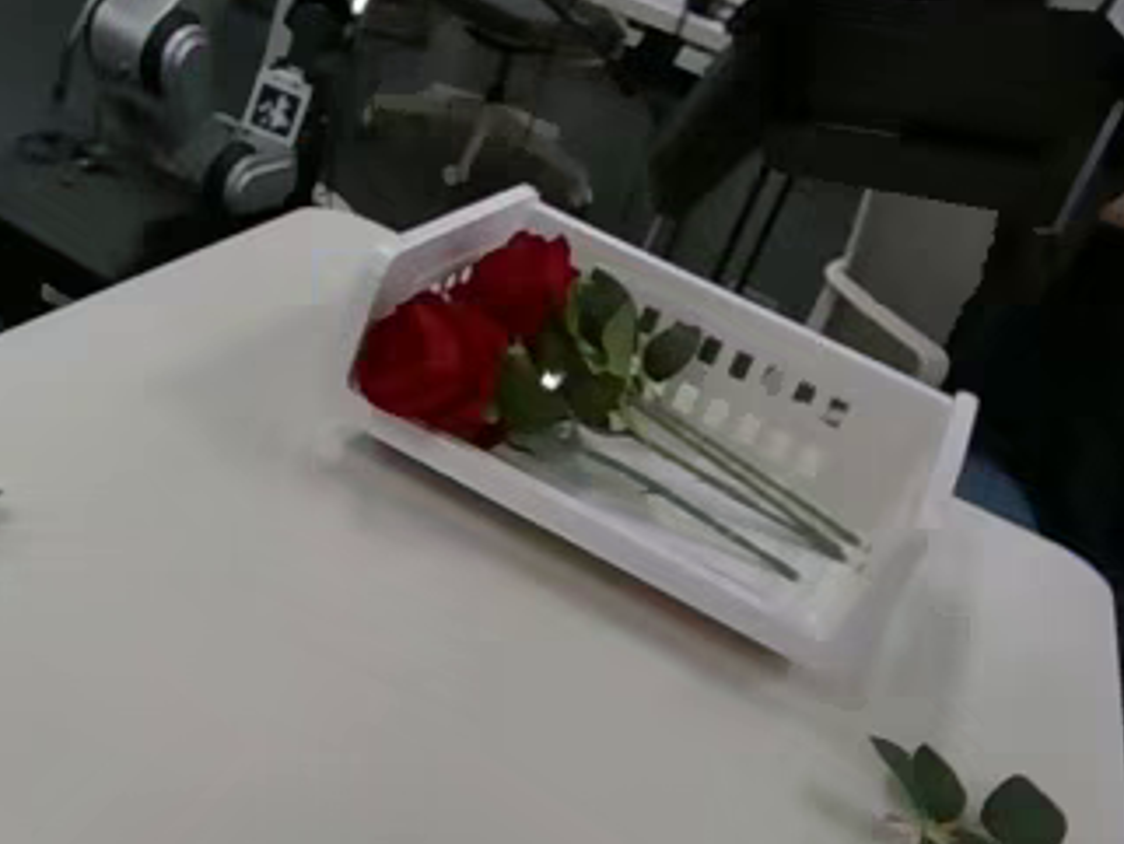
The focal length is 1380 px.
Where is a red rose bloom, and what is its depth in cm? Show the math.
Pixel: (526, 285)
Endpoints: (490, 253), (561, 310)
Apparent size = √((561 − 490)² + (310 − 253)²) = 91 px
True size ≈ 6.0 cm
Depth = focal length × true size ÷ apparent size = 1380 × 6.0 ÷ 91 = 91.0 cm
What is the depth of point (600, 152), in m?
4.11
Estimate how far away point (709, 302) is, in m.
0.99
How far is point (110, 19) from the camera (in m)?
2.12
